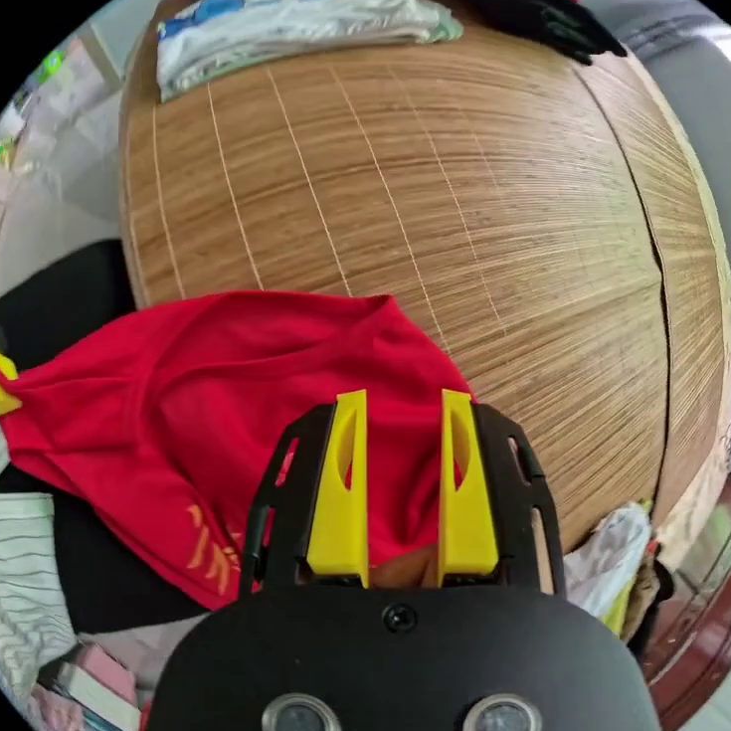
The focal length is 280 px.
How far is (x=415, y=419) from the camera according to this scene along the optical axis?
0.30m

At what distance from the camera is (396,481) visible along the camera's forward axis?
0.996 feet

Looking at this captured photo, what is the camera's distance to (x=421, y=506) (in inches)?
11.96

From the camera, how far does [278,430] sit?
29.1 centimetres
